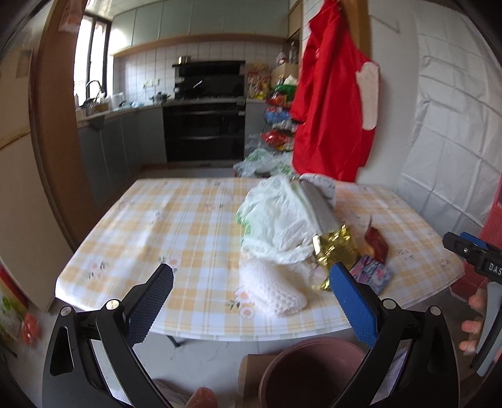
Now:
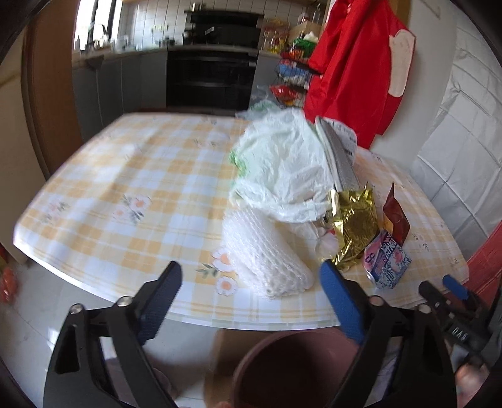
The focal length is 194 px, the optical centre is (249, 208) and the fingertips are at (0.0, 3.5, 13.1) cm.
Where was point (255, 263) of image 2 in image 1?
[265, 294]
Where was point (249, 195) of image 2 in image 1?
[255, 248]
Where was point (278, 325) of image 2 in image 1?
[287, 335]
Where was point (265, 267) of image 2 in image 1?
[271, 296]
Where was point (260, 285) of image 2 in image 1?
[270, 308]
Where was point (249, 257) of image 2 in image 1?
[260, 291]
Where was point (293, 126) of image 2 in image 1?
[281, 190]
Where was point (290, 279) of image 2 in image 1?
[289, 301]
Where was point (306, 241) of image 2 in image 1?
[302, 274]
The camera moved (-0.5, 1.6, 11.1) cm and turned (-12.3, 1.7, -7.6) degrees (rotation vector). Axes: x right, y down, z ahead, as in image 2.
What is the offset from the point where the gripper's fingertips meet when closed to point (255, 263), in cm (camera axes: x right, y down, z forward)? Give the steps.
Same point in image 1: (265, 294)
Lens distortion: too large to triangulate
Depth ≈ 20.5 cm
Right of the camera ≈ 0.6 cm
Down from the camera ≈ 6.0 cm
From the fingertips = (right, down, depth) − fingertips = (0.6, 6.0, 20.5) − (0.0, 3.5, 13.1) = (0.6, 2.5, 7.4) cm
Between the fingers? no
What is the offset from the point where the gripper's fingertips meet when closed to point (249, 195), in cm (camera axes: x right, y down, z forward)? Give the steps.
Same point in image 1: (255, 248)
Lens distortion: too large to triangulate
Depth ≈ 27.1 cm
Right of the camera = (x − centre x) × depth ÷ focal length = (249 − 249) × 27.1 ÷ 194 = 0.0 cm
Down from the camera = (y − centre y) × depth ÷ focal length = (195 − 208) × 27.1 ÷ 194 = -1.8 cm
From the fingertips = (right, down, depth) − fingertips = (0.0, -1.8, 27.1) − (0.0, 3.5, 13.1) = (0.0, -5.3, 14.0) cm
Between the fingers? no
